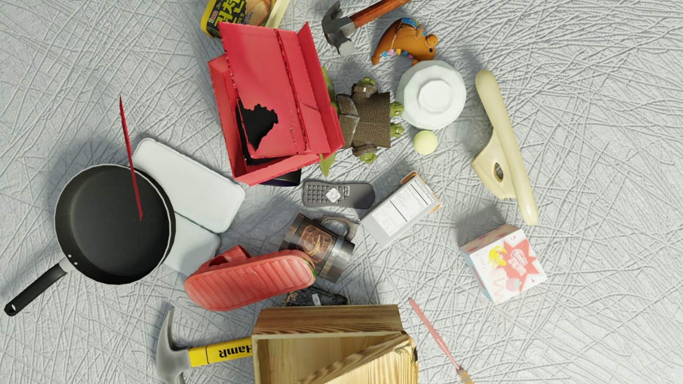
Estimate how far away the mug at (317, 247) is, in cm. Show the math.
Edge pixels: (287, 231), (348, 263)
Physical span ≈ 11.5 cm
Span in the image = √((348 − 287)² + (263 − 231)²) = 69 px
Focal length ≈ 490 px
Depth = focal length × physical span ÷ span in the image = 490 × 11.5 ÷ 69 = 81.7 cm
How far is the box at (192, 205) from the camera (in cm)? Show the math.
Edge pixels: (132, 155), (238, 212)
Physical span ≈ 20.5 cm
Span in the image = √((238 − 132)² + (212 − 155)²) = 120 px
Depth = focal length × physical span ÷ span in the image = 490 × 20.5 ÷ 120 = 83.7 cm
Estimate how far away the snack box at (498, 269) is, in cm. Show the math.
Edge pixels: (488, 232), (520, 293)
Physical span ≈ 11.3 cm
Span in the image = √((520 − 488)² + (293 − 232)²) = 69 px
Depth = focal length × physical span ÷ span in the image = 490 × 11.3 ÷ 69 = 80.2 cm
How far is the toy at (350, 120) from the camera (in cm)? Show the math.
Edge pixels: (324, 67), (324, 176)
Physical span ≈ 17.8 cm
Span in the image = 176 − 67 = 109 px
Depth = focal length × physical span ÷ span in the image = 490 × 17.8 ÷ 109 = 80.0 cm
